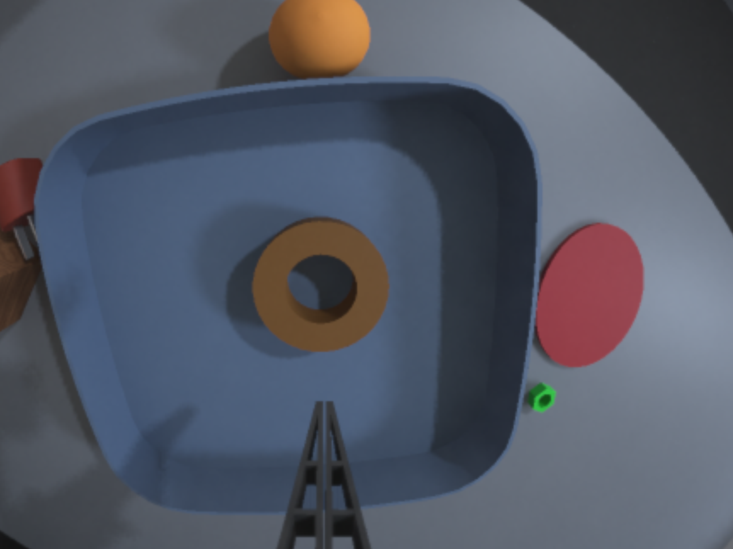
Am I right that the nut at (545, 400) is closer to the camera than the spot at pixel (118, 228), or not? (yes/no)
No
Am I right that the ball at (318, 34) is closer to the camera than the tray at (193, 249), or not? (yes/no)
Yes
Am I right that the plug at (16, 198) is closer to the camera than the spot at pixel (422, 405), or not? (yes/no)
Yes
Am I right that the spot at pixel (261, 517) is closer to the camera than the spot at pixel (65, 36), or not? (yes/no)
No
what's the real distance the spot at pixel (249, 415) to the spot at pixel (223, 449)
Use metres.
0.033
What's the distance to the coaster at (589, 294) from the camera position in metres?
0.213
From this vantage point, how far off is the spot at pixel (223, 449) in metres?
0.207
Report the depth value at the spot at pixel (249, 415). Use metres.
0.203
